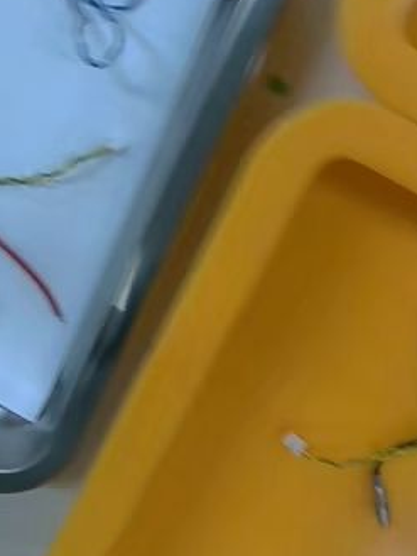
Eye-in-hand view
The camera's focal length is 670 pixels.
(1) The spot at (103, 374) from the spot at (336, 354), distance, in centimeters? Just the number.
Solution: 8.7
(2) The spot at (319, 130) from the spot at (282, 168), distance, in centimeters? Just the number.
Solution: 1.3
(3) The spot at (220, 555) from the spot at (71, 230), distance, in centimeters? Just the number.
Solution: 14.9
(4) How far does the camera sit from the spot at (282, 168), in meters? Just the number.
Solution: 0.172
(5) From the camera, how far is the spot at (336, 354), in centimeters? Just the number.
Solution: 25.1
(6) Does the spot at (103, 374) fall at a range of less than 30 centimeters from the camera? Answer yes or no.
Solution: Yes
